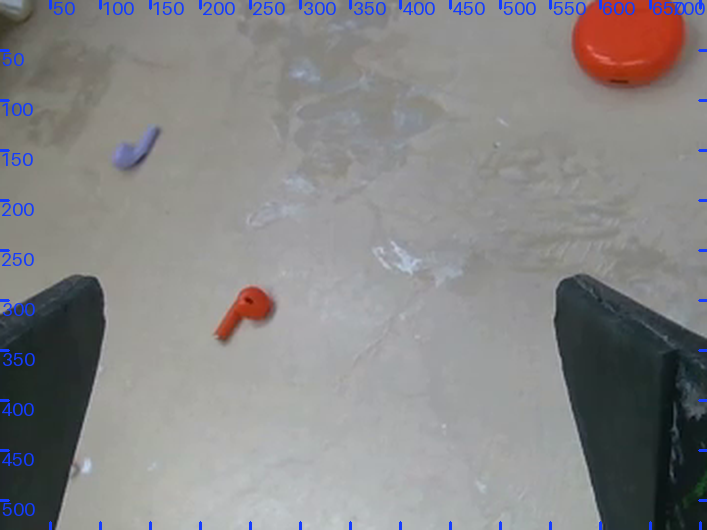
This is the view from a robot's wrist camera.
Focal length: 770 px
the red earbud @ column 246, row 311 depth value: 37.2 cm
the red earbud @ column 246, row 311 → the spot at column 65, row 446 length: 24.0 cm
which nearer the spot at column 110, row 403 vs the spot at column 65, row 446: The spot at column 65, row 446
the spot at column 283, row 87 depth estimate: 42.8 cm
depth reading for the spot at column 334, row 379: 35.1 cm
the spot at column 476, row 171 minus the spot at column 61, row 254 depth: -7.1 cm
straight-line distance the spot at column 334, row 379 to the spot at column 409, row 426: 4.1 cm
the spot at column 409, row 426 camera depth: 33.2 cm
